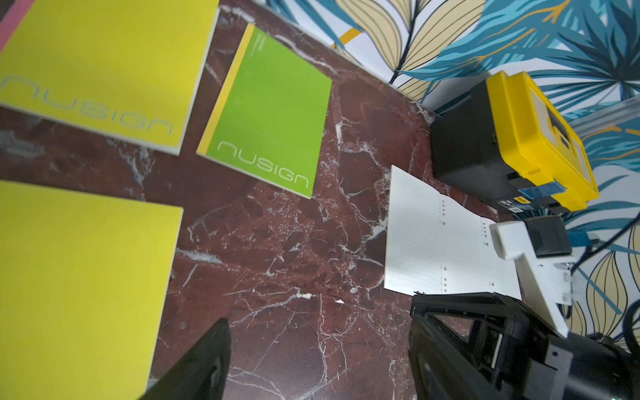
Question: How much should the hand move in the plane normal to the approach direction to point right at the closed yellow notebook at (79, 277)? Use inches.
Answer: left by 7.7 inches, down by 1.9 inches

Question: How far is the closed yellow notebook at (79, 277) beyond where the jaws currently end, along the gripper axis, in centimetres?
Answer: about 7.3 centimetres

